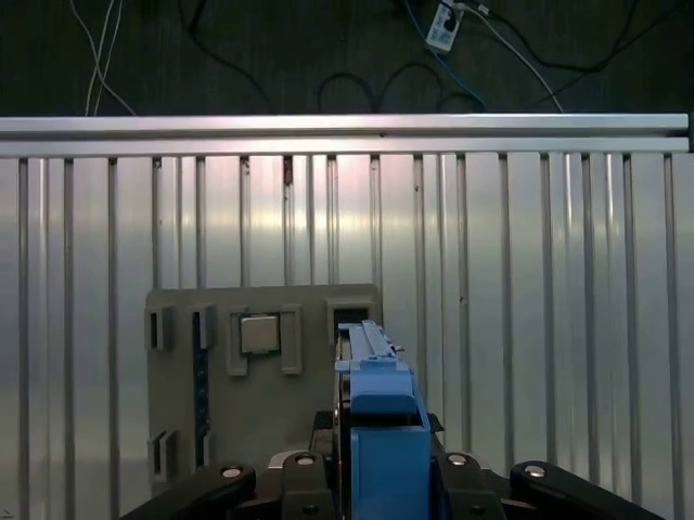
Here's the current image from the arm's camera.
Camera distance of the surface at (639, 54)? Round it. 51 inches
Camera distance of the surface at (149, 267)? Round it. 15 inches
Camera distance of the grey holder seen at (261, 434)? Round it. 15 inches
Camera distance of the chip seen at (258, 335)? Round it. 15 inches
